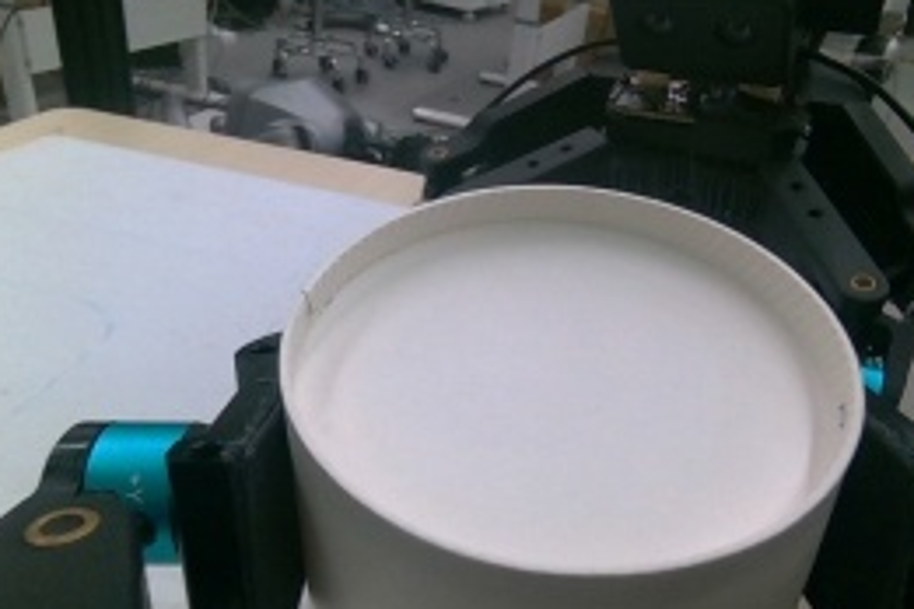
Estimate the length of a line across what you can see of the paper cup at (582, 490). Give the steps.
Physical size ≈ 5.3 cm
Edge pixels: (299, 490), (835, 490)
Size in the image = 835 - 299 = 536 px
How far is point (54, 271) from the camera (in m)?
0.39
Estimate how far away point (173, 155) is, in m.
0.57
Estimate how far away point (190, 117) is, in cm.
235.5
